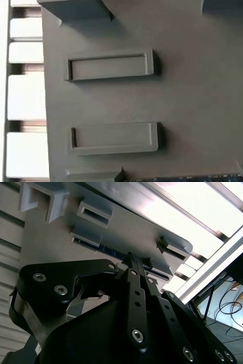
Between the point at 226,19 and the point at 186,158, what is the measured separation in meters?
0.093

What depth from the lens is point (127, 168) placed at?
217 mm

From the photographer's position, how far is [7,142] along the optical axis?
24.2 cm

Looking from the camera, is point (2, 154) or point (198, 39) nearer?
point (198, 39)

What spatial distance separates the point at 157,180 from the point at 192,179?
22mm

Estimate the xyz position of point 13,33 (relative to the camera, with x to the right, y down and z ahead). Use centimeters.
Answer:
(-7.3, -4.0, 24.5)

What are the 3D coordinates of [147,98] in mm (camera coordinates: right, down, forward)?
(17, 5, 217)

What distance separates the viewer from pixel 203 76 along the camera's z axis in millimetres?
210

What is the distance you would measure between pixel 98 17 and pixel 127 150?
8.7 cm

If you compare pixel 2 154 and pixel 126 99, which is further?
pixel 2 154

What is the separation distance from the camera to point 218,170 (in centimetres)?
20.6

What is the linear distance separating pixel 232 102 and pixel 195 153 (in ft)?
0.133

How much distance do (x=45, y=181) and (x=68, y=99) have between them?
0.060 meters

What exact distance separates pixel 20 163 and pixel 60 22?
0.328 feet

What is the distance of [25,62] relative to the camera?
9.55 inches

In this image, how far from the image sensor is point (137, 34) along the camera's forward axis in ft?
0.723

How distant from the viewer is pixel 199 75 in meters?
0.211

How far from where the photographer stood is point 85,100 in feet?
0.737

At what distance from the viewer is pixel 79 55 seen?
21.5cm

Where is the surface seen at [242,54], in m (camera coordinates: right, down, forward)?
(0.077, -0.024, 0.207)
